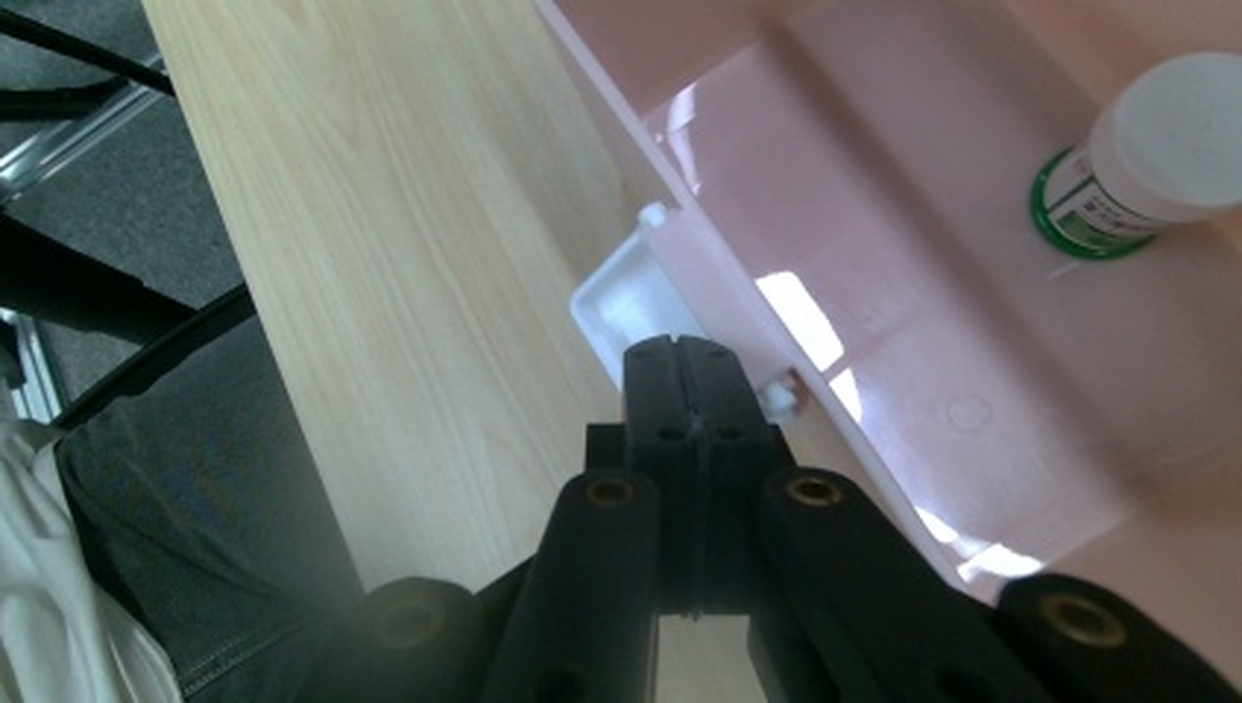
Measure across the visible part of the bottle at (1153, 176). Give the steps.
Actual size ≈ 3.5 cm
Edges: (1120, 97), (1174, 224)
Size in the image = √((1174 − 1120)² + (224 − 97)²) = 138 px
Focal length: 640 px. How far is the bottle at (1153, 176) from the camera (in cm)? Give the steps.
Distance = focal length × actual size / size in the image = 640 × 3.5 / 138 = 16.2 cm
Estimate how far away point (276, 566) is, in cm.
34.3
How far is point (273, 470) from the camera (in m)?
0.337
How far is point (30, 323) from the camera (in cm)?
108.5
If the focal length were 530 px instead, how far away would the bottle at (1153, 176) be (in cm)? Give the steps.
Distance = focal length × actual size / size in the image = 530 × 3.5 / 138 = 13.4 cm
